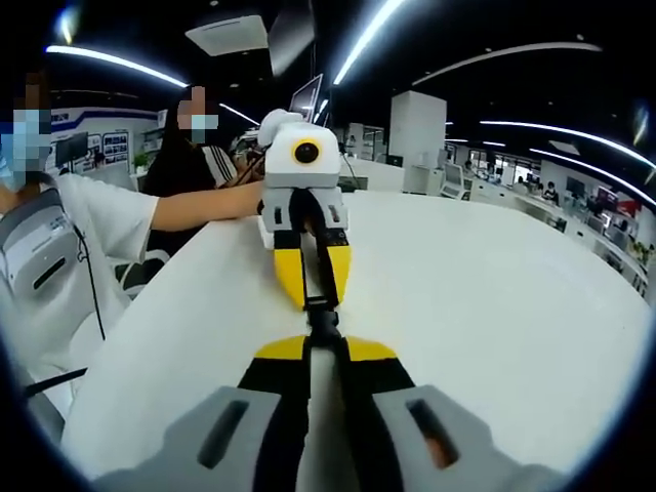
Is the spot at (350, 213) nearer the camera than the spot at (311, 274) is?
No.
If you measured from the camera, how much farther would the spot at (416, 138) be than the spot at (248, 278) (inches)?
154.9
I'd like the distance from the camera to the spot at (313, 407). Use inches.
3.4
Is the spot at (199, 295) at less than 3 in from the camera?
No.
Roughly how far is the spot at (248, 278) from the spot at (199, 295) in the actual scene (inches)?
2.0
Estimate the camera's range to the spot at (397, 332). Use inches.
5.4
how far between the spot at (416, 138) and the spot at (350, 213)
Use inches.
189.3
